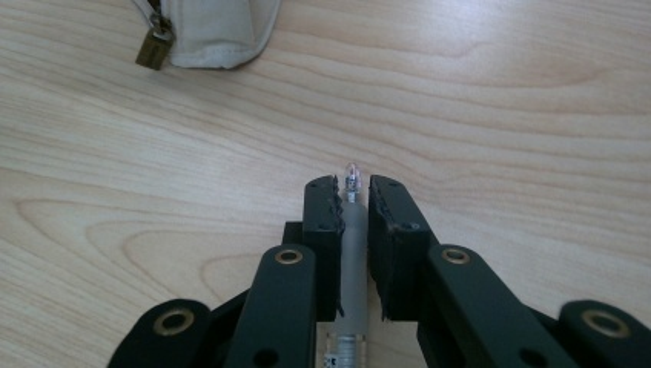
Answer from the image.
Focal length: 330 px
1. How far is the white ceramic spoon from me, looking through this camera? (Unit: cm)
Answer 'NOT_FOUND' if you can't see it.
NOT_FOUND
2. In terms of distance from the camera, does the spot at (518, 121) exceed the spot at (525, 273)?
Yep.
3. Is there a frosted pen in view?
Yep.
